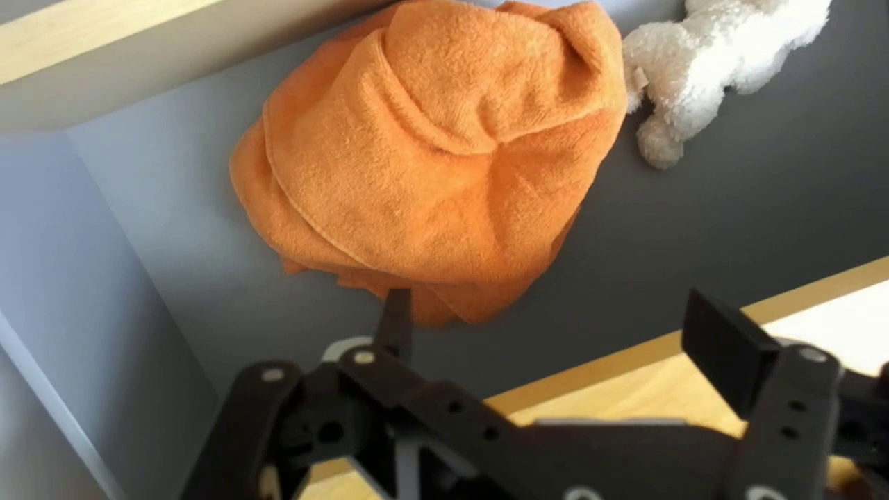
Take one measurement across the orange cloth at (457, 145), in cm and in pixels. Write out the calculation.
Actual span ≈ 22.8 cm
Opposite edges: (300, 66), (578, 207)
Apparent span = √((578 - 300)² + (207 - 66)²) = 312 px
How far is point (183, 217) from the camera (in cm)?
44.4
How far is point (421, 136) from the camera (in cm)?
31.8
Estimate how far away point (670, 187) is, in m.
0.44
